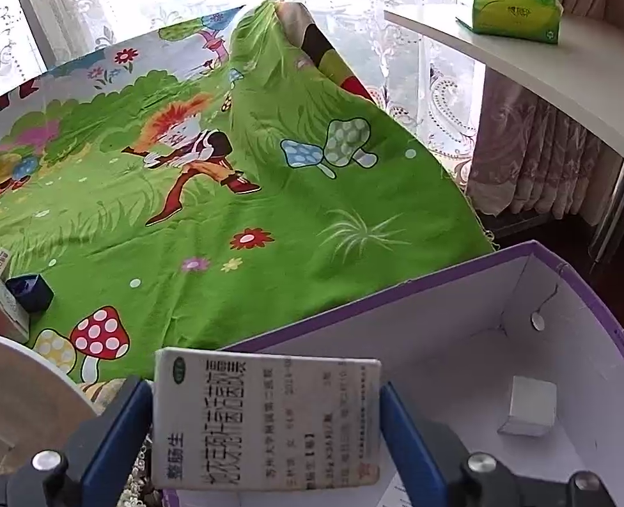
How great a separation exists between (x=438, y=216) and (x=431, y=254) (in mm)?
38

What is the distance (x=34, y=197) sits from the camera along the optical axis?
1.520 ft

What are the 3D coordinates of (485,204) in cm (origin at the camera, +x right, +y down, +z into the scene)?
(48.6, -14.1, 102.1)

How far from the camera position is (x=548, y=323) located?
0.294 meters

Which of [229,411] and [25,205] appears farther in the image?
[25,205]

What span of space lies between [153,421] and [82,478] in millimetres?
31

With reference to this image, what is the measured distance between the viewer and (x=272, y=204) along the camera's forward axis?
361mm

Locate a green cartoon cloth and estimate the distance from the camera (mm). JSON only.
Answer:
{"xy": [197, 213], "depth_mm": 367}

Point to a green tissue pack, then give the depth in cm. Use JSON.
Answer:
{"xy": [511, 6], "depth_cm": 38.5}

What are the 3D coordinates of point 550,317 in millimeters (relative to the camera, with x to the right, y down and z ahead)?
(206, 50, 290)

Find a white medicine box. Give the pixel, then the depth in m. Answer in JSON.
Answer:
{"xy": [266, 421], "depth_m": 0.099}

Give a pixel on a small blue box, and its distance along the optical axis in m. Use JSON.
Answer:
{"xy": [29, 291], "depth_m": 0.282}

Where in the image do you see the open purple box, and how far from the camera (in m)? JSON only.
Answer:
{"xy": [581, 290], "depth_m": 0.249}

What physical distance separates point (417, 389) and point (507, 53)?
37.6cm

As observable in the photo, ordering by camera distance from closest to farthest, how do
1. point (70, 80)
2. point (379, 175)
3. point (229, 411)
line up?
point (229, 411) → point (379, 175) → point (70, 80)

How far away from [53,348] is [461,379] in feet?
1.168

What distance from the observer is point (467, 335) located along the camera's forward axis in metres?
0.350

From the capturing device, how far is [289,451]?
3.93 inches

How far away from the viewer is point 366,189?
348 millimetres

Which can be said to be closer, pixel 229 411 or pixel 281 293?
pixel 229 411

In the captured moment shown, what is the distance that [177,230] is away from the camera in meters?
0.352

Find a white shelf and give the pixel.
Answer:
(581, 73)

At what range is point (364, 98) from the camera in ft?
1.174
